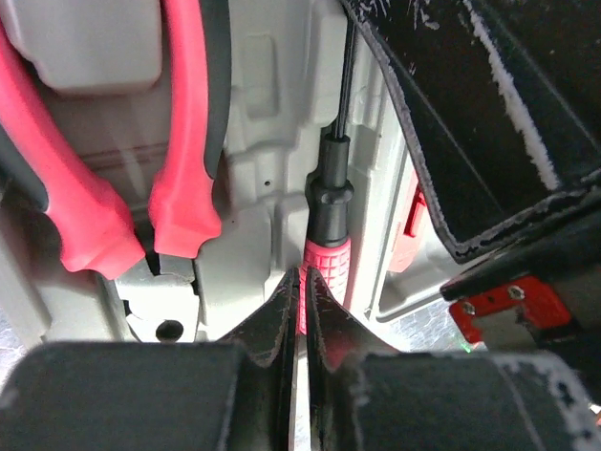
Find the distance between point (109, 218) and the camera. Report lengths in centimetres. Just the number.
9.5
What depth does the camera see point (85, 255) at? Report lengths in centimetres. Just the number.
9.6
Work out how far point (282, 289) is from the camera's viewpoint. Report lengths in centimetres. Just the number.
11.5
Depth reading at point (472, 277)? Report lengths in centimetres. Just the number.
6.2
